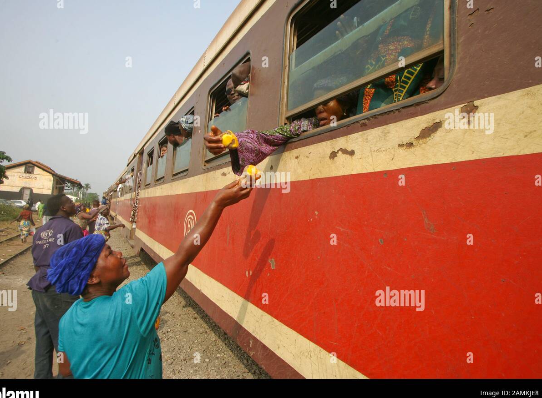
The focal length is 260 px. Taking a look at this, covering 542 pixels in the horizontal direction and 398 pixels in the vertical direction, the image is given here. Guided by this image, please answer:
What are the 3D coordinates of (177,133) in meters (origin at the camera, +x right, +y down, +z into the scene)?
(-1.52, -1.06, 4.27)

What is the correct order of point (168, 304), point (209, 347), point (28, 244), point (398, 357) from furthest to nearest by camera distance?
point (28, 244) > point (168, 304) > point (209, 347) > point (398, 357)

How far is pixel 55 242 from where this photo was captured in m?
2.48

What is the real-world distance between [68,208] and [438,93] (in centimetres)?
352

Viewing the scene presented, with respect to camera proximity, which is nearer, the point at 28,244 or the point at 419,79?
the point at 419,79

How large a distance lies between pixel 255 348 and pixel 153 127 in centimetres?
618

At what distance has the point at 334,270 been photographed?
4.63ft

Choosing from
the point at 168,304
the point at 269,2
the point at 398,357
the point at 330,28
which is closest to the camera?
the point at 398,357

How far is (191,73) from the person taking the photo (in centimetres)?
410

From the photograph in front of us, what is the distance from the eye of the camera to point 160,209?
4.94 meters

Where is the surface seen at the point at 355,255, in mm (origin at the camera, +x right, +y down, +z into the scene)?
(419, 281, 1322)

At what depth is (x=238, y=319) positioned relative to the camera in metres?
2.15

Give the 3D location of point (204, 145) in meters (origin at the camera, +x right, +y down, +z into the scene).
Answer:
(-0.81, -0.65, 3.21)

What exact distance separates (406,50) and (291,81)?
867 mm

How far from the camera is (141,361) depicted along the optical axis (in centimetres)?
119

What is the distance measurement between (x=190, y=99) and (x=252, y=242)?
2.86 metres

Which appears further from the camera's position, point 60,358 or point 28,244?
point 28,244

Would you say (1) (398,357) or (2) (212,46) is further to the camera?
(2) (212,46)

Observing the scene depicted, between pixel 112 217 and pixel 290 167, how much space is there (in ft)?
78.9

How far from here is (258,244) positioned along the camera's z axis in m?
2.04

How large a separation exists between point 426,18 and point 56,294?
10.6 ft

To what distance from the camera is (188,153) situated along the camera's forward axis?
379 centimetres

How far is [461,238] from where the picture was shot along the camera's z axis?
3.24 feet
